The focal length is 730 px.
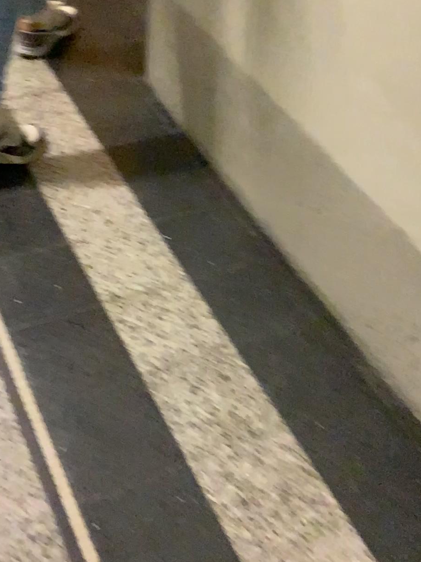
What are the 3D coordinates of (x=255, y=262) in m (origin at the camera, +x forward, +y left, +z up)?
(1.64, -0.10, 0.04)

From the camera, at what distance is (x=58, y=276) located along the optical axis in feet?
5.06

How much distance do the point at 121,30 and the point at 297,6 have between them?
1.06 meters

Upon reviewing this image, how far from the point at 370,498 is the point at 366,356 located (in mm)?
326

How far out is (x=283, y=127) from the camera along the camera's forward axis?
1.60 metres

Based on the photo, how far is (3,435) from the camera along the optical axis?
126 centimetres

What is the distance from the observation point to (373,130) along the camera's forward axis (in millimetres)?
1315

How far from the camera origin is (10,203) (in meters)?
1.70

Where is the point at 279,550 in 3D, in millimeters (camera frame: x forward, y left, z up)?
(1171, -111, -430)

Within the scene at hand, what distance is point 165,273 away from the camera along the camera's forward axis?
159 cm

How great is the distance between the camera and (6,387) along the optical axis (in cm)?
133

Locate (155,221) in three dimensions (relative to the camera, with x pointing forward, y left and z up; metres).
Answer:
(1.71, 0.13, 0.14)

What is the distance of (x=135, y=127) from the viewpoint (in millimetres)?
1972

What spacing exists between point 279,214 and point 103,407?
2.11 ft

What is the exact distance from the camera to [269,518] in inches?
47.5

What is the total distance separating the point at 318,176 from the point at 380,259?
237 millimetres

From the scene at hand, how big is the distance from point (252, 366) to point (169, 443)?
24 cm
